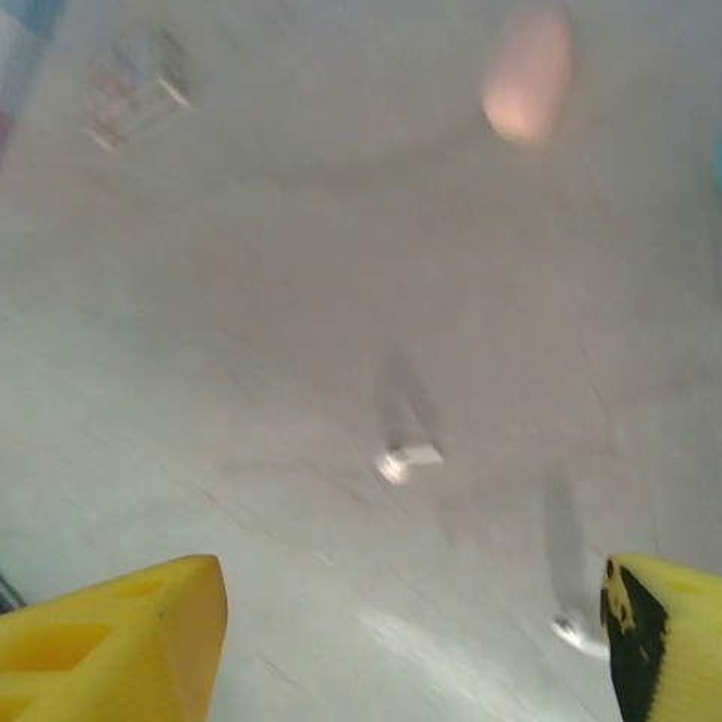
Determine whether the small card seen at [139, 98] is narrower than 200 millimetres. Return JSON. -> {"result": true}
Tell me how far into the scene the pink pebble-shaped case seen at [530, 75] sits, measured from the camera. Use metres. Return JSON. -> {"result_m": 0.274}
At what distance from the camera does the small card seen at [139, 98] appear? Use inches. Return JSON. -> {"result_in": 17.5}
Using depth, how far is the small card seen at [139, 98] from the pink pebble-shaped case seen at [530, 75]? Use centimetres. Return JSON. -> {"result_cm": 31.7}
